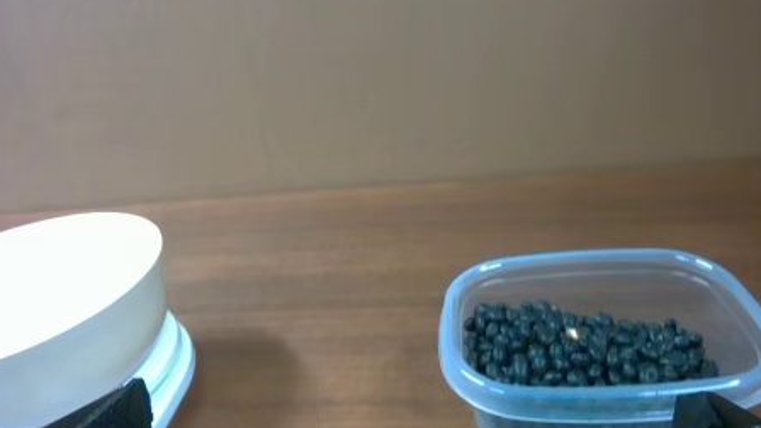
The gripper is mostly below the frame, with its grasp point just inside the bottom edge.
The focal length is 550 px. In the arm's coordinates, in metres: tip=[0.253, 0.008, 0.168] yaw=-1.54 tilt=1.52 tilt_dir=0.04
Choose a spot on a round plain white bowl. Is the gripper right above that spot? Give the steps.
Round plain white bowl: at (22, 320)
Spot straight below the gripper: below the image
Offset right in the image ~ -0.283 m
Offset up in the image ~ 0.223 m
Image right, in the arm's axes = (cos(yaw), sin(yaw)) = (cos(-1.54), sin(-1.54)) = (0.031, -1.000)
Image up, in the arm's axes = (-sin(yaw), cos(yaw)) = (1.000, 0.031)
Move = offset right * image right + offset up * image up = -0.283 * (0.031, -1.000) + 0.223 * (1.000, 0.031) = (0.214, 0.290) m
Goal = tip + move = (0.253, 0.008) + (0.214, 0.290) = (0.467, 0.298) m
Distance to move = sqrt(0.214**2 + 0.290**2) = 0.360 m
Lined up (within 0.02 m)? 0.360 >= 0.02, so no
